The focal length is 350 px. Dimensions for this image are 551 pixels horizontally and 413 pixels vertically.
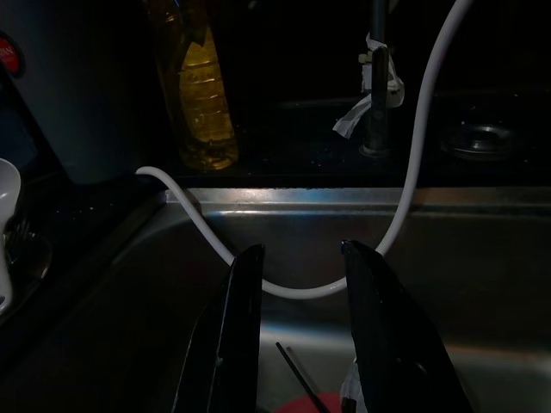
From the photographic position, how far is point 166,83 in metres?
0.397

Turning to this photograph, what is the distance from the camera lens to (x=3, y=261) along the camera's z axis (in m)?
0.248

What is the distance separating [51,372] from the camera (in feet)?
0.887

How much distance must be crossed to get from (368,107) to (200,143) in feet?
0.661

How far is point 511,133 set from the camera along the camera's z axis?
0.347 metres

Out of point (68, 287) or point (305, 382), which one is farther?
point (305, 382)

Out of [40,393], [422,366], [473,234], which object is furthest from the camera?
[473,234]

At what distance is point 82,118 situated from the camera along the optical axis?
1.251 ft

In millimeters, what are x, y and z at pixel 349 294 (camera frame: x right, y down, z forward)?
(22, 29, 103)

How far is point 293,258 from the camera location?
0.391m

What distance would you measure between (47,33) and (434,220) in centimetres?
41.6

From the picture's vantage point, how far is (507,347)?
360 mm

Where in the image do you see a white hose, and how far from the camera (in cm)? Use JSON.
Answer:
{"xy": [412, 163], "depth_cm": 31.5}

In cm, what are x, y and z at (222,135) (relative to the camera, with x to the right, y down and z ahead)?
(-6.1, -7.4, 40.6)

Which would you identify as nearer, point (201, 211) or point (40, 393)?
point (40, 393)

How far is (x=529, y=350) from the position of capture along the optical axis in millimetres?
352

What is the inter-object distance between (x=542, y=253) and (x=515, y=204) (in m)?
0.051

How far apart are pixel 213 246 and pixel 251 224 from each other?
4.9 centimetres
